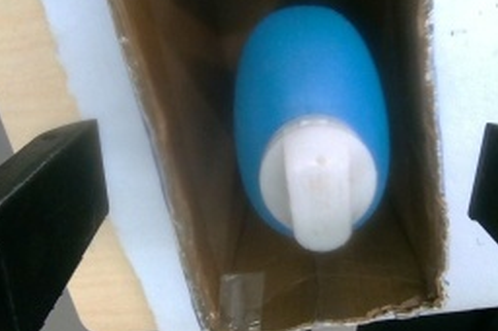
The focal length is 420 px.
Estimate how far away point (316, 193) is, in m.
0.11
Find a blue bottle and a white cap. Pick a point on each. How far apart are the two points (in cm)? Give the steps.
Blue bottle: at (310, 102), depth ≈ 13.0 cm
White cap: at (318, 170), depth ≈ 10.9 cm
Offset across the image ≈ 1.9 cm
Depth offset = 13.0 − 10.9 = 2.1 cm
Total distance = √(offset across the image² + depth offset²) = √(1.9² + 2.1²) = 2.8 cm
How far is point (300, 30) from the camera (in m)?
0.14
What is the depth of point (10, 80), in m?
0.35
